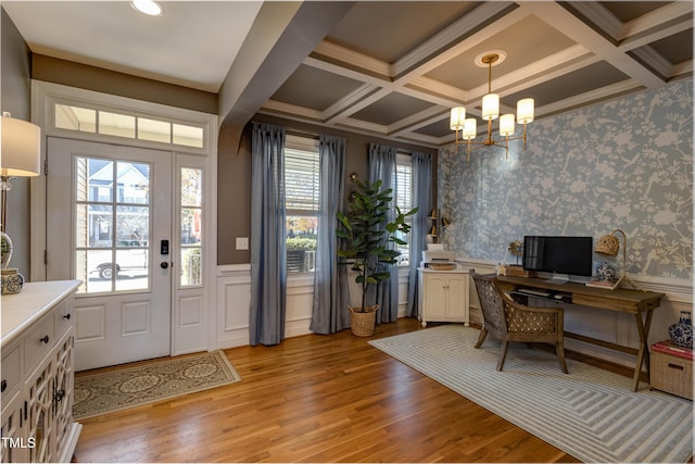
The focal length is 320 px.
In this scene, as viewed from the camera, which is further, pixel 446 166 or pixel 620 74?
pixel 446 166

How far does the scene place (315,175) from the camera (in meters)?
4.05

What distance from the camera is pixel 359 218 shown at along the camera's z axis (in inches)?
157

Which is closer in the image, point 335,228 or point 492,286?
point 492,286

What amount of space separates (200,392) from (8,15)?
298 centimetres

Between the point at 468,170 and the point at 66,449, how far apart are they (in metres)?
4.82

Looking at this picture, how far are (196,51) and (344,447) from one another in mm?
3092

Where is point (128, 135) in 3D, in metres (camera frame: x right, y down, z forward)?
(-2.04, -0.90, 3.01)

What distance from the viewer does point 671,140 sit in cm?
289

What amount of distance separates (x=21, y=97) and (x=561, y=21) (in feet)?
12.5

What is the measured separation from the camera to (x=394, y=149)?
459cm

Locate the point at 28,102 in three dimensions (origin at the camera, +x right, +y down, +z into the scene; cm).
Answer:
(-254, -103, 258)

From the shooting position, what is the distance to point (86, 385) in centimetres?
262

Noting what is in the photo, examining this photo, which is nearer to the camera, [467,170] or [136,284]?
[136,284]

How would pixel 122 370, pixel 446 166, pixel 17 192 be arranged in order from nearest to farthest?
pixel 17 192 < pixel 122 370 < pixel 446 166

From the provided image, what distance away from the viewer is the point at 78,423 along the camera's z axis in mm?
2104

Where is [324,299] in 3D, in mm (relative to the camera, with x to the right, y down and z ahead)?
(-287, 827, 3971)

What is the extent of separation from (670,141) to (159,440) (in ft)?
15.2

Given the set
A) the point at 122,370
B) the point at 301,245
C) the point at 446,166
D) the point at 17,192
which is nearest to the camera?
the point at 17,192

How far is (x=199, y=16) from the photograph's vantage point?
2213 mm

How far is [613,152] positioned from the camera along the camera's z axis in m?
3.25

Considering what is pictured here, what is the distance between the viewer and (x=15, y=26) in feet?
7.55

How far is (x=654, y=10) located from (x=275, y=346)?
416 cm
